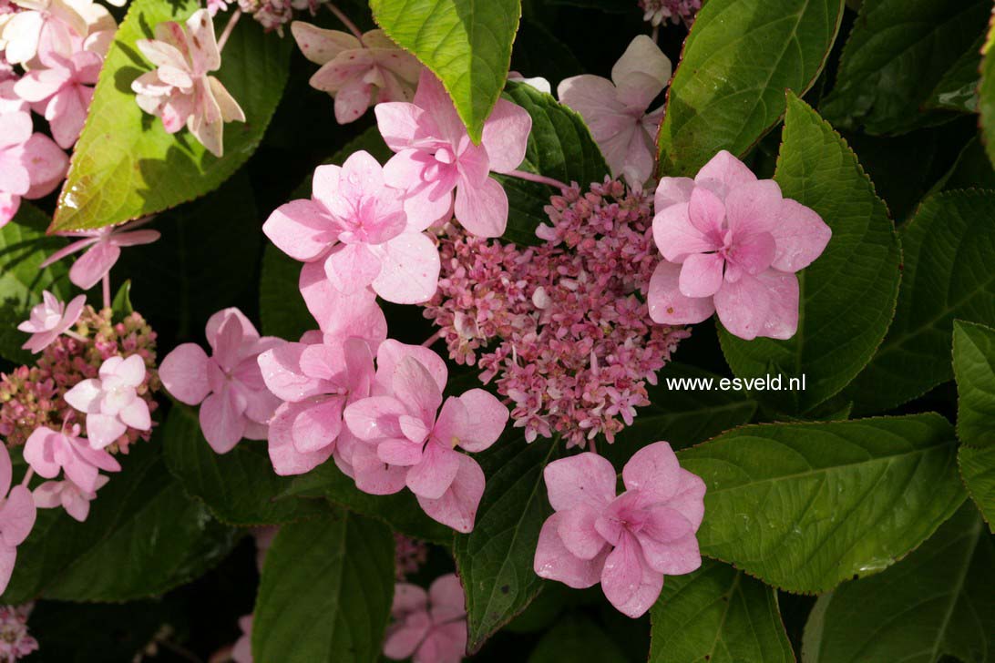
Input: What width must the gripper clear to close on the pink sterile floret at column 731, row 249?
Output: 4.3 cm
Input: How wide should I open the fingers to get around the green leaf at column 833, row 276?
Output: 4.7 cm
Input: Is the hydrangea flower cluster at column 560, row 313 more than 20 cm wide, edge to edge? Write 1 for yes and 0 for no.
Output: 0
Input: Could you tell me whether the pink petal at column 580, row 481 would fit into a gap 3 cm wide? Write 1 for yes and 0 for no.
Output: 1
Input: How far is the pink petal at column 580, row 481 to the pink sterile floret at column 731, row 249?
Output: 6.6 cm
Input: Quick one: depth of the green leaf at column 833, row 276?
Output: 33.4 cm
